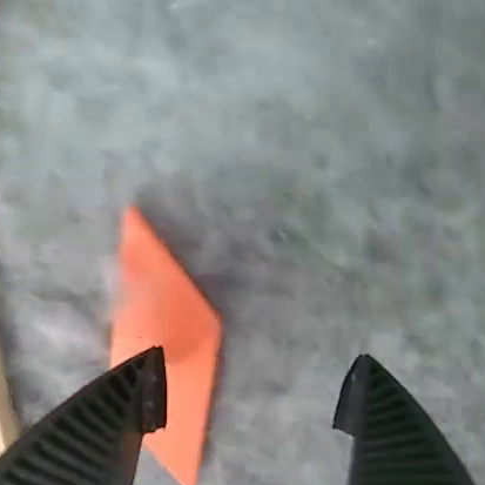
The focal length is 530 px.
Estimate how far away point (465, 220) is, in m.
0.126
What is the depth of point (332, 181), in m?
0.125
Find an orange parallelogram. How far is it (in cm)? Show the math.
Position in the image: (162, 335)
Edge pixels: (111, 344), (217, 354)
Size in pixels = √((217 − 111)² + (354 − 344)²) = 106 px
True size ≈ 2.8 cm
Distance = focal length × true size ÷ size in pixels = 530 × 2.8 ÷ 106 = 14.0 cm
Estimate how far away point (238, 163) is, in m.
0.124
